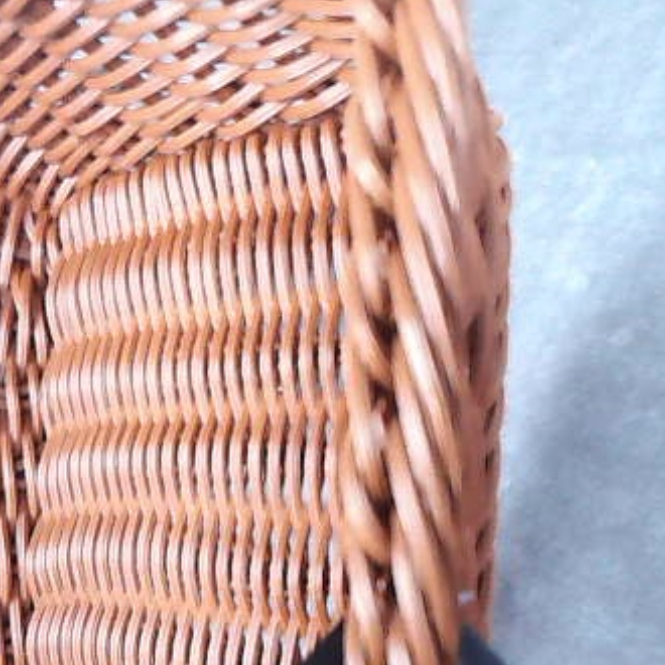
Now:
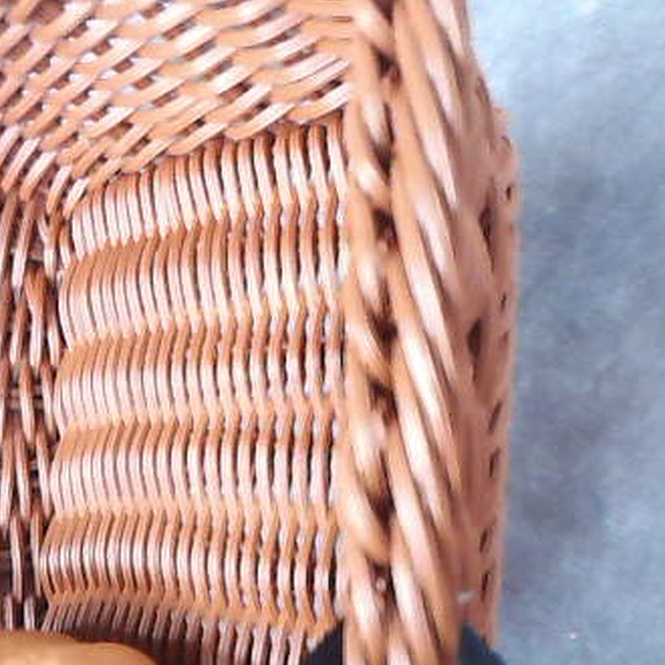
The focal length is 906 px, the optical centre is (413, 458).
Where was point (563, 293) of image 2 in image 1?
hidden
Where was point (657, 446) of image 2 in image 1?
[547, 539]
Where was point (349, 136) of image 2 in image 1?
moved
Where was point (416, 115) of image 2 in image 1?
moved
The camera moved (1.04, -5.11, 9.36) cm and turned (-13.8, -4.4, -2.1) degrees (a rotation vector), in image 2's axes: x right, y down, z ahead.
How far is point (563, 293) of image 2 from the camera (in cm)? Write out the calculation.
In image 1: hidden, so can't triangulate
Depth by eye ≈ 31.3 cm
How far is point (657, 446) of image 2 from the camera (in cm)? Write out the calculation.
In image 1: (547, 539)
Lens distortion: small
Without the rotation = (547, 539) rotated by (13.8, 4.4, 2.1) degrees = (621, 325)
Parallax in y = 325 - 446 = -121 px
Pixels from centre = 325 - 458 = -133 px
Depth = (focal length × move down - pixels from centre × move ahead) / parallax = (906 × (-5.11) - (-133) × 9.36) / (-121) = (-4629.66 - (-1244.88)) / (-121) = -3384.78 / (-121) = 28.0 cm
